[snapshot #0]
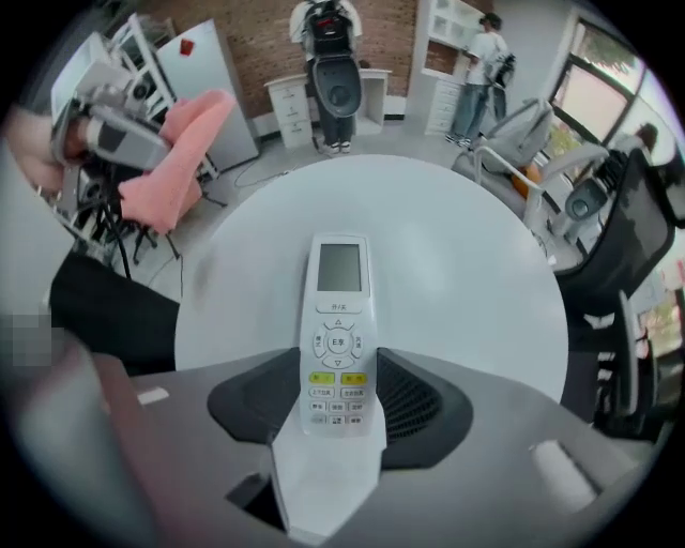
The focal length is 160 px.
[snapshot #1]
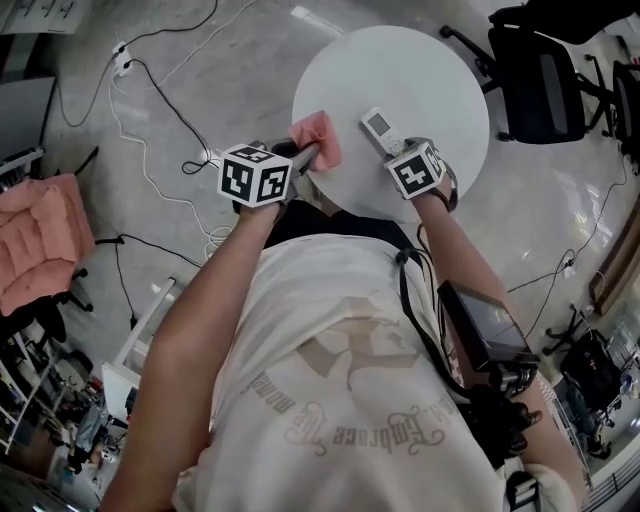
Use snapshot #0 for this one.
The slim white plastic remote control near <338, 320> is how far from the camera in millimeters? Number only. 111
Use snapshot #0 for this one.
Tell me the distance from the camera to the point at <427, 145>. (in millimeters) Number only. 1536
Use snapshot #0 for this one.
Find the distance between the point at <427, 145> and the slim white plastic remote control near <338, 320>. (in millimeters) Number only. 2344
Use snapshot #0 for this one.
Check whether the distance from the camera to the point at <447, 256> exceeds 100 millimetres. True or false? True
